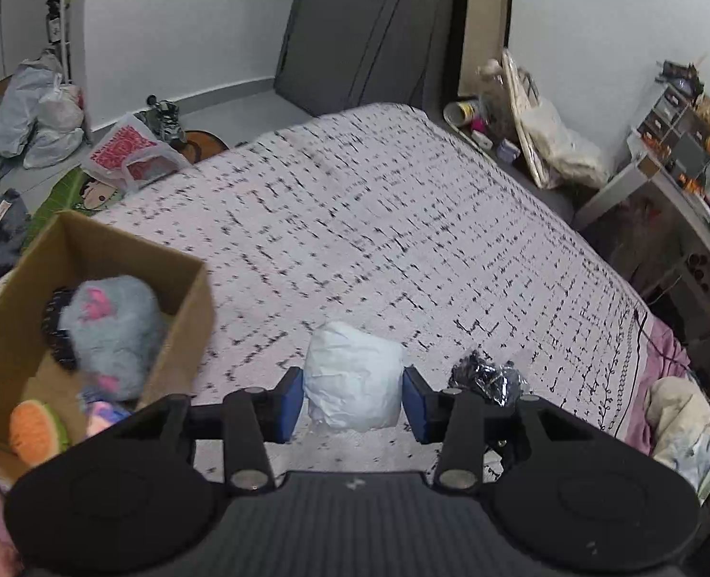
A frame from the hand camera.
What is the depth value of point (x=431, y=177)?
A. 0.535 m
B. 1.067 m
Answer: A.
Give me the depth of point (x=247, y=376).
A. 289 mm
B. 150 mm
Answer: A.
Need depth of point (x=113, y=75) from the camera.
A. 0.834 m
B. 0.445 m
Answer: A.
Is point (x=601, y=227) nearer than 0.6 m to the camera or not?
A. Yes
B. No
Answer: B.
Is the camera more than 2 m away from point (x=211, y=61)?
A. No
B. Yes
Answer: A.
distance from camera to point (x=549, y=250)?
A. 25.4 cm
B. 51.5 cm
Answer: B.
